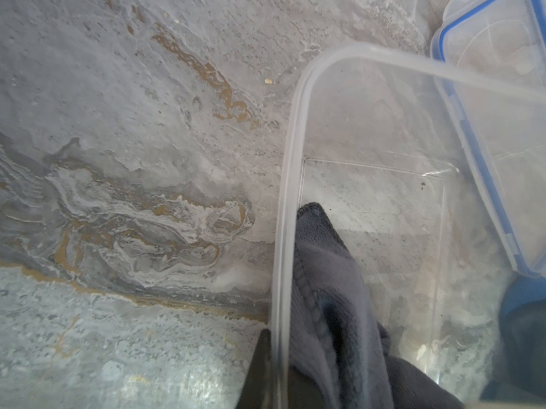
Estimate how far from the lens the point at <274, 137> is. (in cm) Roughly is fine. Digits only.
=> 15
Less than 6.7 centimeters between the lens and the point at <203, 278>?
=> No.
Compute the depth of the point at <95, 203> in camera coordinates. (in cm) Roughly is fine. Digits only.
=> 12
I need to know if the point at <396, 307> is closer than 10 centimeters to the camera.
=> No.
What distance is there between the point at <203, 278> and the point at <251, 352>? (in cm) Roughly is fine. Digits only.
=> 5
Would you say the point at <383, 123> lies more than 12 centimeters from where the camera is?
=> Yes.
What is the direct line distance between the point at <383, 123> and the point at <396, 307>? (in cm) Roughly is fine. Digits only.
=> 13
